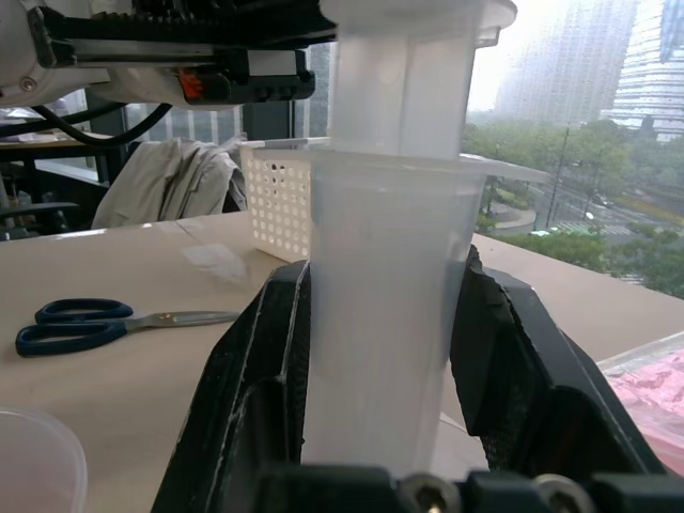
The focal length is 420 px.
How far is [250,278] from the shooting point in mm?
448

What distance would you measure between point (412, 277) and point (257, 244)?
1.486 ft

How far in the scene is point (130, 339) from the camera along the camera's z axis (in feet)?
1.090

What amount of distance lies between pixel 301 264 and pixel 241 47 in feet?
0.232

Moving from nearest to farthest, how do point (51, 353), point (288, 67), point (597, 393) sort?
point (597, 393)
point (288, 67)
point (51, 353)

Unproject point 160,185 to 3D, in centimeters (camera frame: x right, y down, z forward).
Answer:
(-40.1, -16.0, 95.4)

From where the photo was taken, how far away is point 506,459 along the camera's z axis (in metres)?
0.064

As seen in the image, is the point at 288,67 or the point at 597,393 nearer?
the point at 597,393

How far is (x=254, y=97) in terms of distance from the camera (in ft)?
0.420

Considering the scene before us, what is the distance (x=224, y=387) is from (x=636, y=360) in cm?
32.3

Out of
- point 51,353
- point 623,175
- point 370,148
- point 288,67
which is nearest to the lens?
point 370,148

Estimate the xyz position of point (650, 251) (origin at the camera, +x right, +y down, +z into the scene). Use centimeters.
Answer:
(54.1, -0.7, 72.0)

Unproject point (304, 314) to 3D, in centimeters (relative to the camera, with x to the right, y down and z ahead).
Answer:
(-0.6, 1.1, 7.7)

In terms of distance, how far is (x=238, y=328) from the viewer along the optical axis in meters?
0.068

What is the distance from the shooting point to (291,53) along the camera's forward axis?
12.8cm

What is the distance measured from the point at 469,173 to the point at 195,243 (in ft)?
1.711

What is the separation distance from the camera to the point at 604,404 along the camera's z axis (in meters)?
0.057

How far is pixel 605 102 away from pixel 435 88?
85.3 centimetres

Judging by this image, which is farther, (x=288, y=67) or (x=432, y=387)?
(x=288, y=67)

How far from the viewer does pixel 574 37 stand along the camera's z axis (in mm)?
782

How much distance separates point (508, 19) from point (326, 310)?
0.063 metres

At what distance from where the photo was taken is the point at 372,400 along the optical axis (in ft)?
0.298
